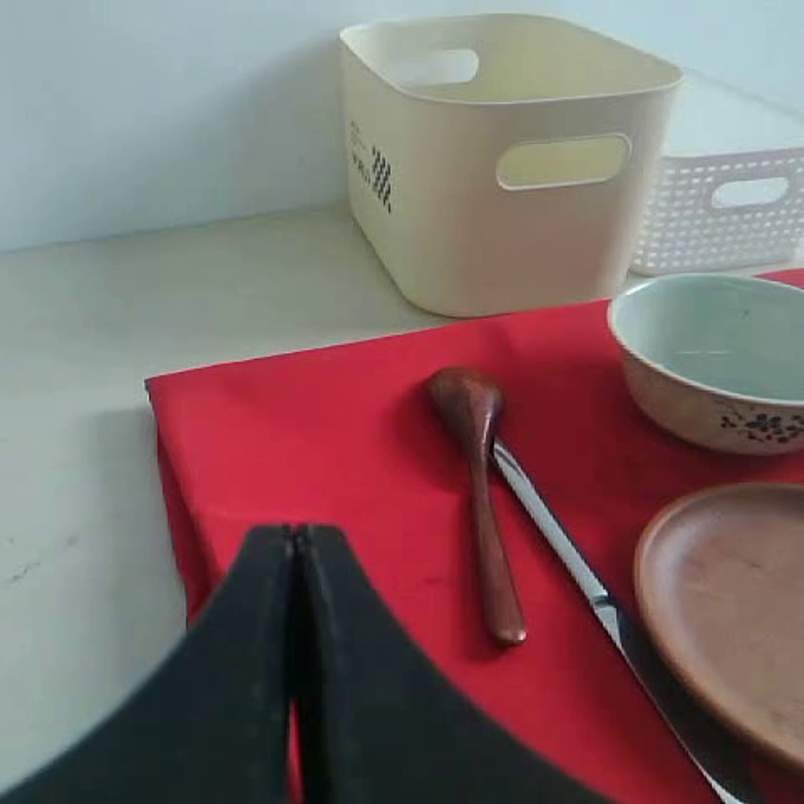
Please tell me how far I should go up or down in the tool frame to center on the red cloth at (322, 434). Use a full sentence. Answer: The TCP, moving up or down in the gripper's own frame to center on the red cloth at (322, 434), needs to go 10.9 cm down.
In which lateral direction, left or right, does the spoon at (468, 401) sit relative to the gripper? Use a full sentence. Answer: Measured against the claw, the spoon at (468, 401) lies right.
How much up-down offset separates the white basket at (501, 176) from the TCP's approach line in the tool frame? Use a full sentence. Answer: In the gripper frame, the vertical correction needed to align with the white basket at (501, 176) is 0.5 cm up.
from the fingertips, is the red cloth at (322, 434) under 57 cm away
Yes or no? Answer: Yes
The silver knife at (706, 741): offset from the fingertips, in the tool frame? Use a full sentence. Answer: Using the gripper's own axes, the move from the fingertips to the silver knife at (706, 741) is 13.5 cm right, 14.1 cm down and 11.3 cm forward.
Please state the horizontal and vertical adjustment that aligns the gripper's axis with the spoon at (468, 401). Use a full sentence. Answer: To center the spoon at (468, 401) on the tool axis, the gripper moves 8.9 cm right and 9.4 cm down.
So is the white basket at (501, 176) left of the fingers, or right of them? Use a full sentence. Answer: The white basket at (501, 176) lies to the gripper's right.
